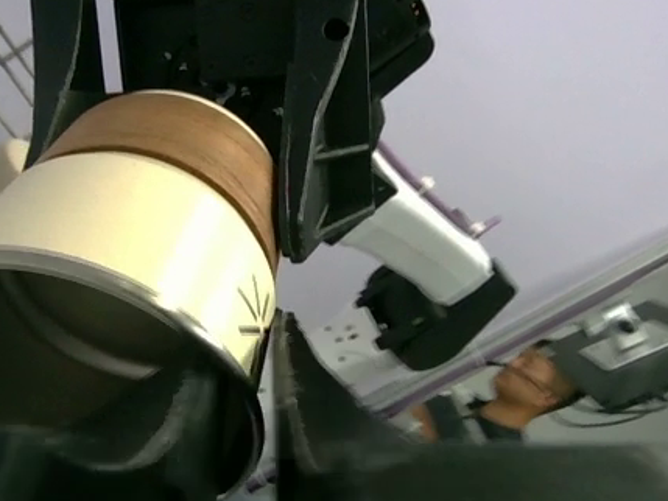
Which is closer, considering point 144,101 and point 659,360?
point 144,101

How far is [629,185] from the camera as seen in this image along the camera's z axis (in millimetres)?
911

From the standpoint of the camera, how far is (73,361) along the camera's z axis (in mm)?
160

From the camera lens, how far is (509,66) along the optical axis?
2.732ft

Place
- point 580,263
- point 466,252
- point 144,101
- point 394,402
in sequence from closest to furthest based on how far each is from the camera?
point 144,101, point 466,252, point 394,402, point 580,263

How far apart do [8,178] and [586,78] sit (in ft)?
2.410

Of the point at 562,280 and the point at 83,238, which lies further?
the point at 562,280

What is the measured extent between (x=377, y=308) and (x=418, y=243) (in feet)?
0.406

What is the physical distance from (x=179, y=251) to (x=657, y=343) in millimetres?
961

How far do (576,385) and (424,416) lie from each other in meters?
0.297

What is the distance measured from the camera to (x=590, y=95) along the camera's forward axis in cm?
86.0

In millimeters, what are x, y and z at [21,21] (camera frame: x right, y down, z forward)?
(-401, -295, 740)

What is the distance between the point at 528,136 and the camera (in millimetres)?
868

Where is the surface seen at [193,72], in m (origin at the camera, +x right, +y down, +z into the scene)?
(-0.051, -0.065, 0.218)

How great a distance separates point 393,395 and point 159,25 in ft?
2.250

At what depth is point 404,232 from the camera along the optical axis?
0.450 meters

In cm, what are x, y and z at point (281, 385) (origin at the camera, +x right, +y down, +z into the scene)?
(-0.9, 2.1, 9.7)

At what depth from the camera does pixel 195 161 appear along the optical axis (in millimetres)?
136

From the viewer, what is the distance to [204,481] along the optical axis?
97 mm

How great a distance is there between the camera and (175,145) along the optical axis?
13.7 cm

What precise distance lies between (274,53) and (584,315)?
0.860 meters

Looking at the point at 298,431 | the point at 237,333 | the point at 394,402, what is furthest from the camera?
the point at 394,402

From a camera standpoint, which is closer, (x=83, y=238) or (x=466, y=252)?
(x=83, y=238)
